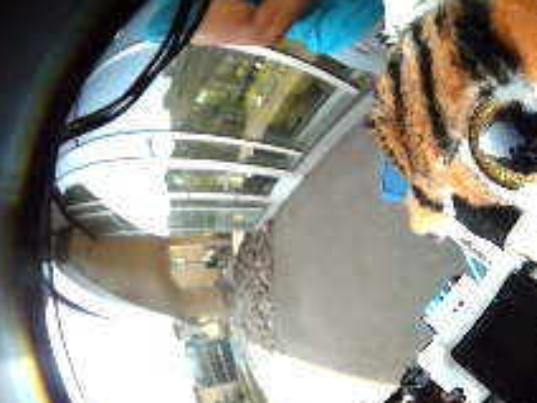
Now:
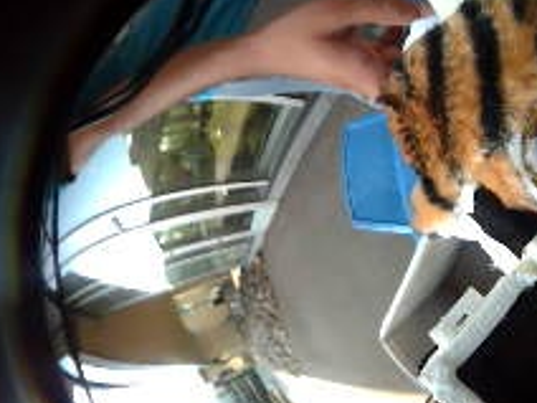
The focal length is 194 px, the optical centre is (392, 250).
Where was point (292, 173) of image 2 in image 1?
[326, 152]
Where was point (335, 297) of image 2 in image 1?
[335, 275]
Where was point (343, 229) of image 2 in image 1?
[362, 212]
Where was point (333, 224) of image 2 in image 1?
[352, 205]
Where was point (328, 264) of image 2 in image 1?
[337, 242]
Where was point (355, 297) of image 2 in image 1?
[355, 278]
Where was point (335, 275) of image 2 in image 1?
[341, 253]
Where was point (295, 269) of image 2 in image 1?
[301, 243]
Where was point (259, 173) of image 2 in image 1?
[295, 143]
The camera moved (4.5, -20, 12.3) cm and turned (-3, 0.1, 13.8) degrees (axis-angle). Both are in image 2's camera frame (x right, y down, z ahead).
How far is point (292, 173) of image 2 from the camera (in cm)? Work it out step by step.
Match in image 1: (326, 152)
Lens distortion: too large to triangulate
Estimated depth ≈ 209.5 cm
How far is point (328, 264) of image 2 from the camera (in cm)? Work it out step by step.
Match in image 1: (337, 242)
Lens distortion: small
With the camera's turn undone = (337, 242) rotated by (3, -0.1, -13.8) degrees = (335, 245)
Shift in y = 245 − 264 = -19 px
Pixels from centre = 245 − 250 = -5 px
Depth = (focal length × move down − pixels from centre × move ahead) / shift = (194 × (-20) − (-5) × 12.3) / (-19) = (-3880 − (-61.5)) / (-19) = -3818.5 / (-19) = 201.0 cm
